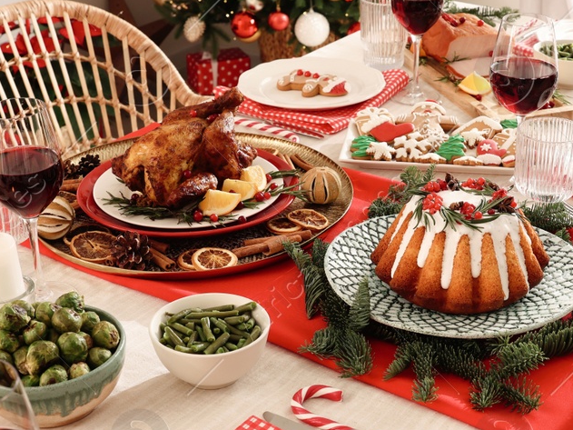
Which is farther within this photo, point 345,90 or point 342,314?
point 345,90

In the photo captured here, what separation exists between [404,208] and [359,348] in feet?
0.61

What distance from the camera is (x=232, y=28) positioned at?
12.0ft

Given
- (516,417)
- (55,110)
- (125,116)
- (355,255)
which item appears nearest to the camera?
(516,417)

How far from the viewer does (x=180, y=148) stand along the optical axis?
139 centimetres

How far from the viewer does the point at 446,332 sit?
3.67ft

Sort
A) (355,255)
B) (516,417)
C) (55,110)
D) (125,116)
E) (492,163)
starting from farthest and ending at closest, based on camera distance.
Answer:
(125,116) > (55,110) > (492,163) > (355,255) > (516,417)

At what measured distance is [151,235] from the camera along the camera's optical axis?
1.37 meters

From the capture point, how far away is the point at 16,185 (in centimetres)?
118

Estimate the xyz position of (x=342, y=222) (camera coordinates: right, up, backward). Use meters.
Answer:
(0.08, -0.01, -1.45)

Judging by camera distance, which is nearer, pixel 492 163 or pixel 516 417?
pixel 516 417

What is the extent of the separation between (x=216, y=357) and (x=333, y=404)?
137 millimetres

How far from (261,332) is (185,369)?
0.09 m

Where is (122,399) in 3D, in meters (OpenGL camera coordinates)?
(-0.18, -0.20, -1.10)

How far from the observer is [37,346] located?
3.29ft

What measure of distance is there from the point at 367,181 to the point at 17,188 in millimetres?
583

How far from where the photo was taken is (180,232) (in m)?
1.35

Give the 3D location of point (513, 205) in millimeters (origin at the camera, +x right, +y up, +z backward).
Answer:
(265, 10, -1179)

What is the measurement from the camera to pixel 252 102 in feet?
6.06

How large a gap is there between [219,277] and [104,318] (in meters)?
0.26

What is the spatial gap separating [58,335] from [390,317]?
1.22ft

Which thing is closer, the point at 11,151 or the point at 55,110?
the point at 11,151

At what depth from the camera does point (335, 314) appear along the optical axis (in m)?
1.20
